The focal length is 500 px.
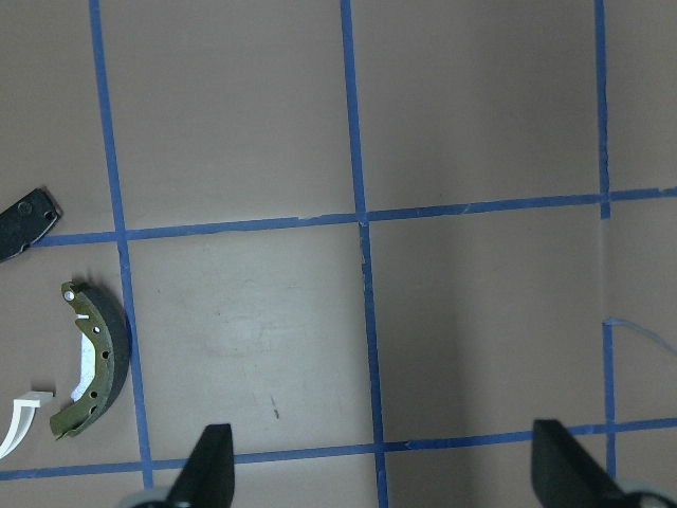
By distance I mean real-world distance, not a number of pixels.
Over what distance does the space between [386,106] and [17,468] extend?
531 millimetres

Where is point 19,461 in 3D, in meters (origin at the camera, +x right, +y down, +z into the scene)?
(-0.343, 0.216, 0.514)

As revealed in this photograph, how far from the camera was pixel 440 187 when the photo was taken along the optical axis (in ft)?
1.575

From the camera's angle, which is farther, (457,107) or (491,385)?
(491,385)

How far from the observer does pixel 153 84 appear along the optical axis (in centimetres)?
45.9

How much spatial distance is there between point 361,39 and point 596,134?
0.242m

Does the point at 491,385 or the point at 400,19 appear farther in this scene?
the point at 491,385

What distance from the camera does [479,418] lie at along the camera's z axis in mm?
517

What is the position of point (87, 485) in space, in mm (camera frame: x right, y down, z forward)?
(-274, 241, 518)

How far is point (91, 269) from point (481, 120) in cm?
40.5

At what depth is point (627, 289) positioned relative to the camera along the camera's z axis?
500 mm

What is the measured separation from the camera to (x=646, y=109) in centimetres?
47.2

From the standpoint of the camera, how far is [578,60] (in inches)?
18.23

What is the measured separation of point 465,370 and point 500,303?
0.257 feet

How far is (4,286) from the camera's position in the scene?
19.09 inches

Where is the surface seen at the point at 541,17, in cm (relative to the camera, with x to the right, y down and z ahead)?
(17.9, -22.1, 45.6)

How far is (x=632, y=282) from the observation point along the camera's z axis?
499 mm

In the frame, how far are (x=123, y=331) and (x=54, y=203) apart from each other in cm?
13.9

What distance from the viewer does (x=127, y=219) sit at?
478 millimetres

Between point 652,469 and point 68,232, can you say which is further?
point 652,469

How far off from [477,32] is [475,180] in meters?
0.136
